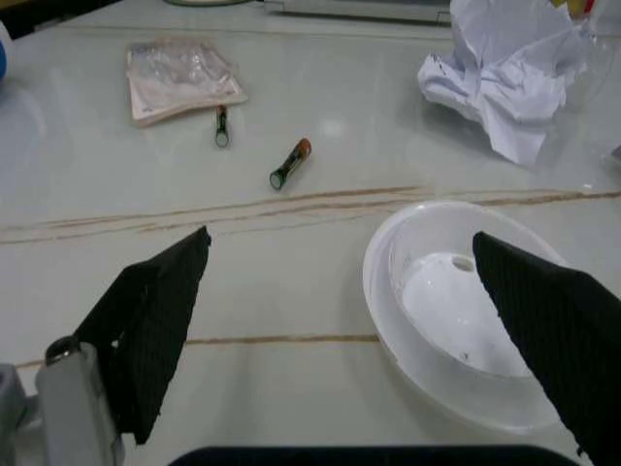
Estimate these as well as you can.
**how far away is the table @ column 290, row 263 from the camera in this shot
(Unit: cm)**
16.6 cm

**Does point column 576, row 117 appear deeper in the image than point column 473, row 407? Yes or no?**
yes

**Please determine how far apart the table @ column 290, row 263 and point column 431, row 425 are. (Unit: cm)**
8.6 cm

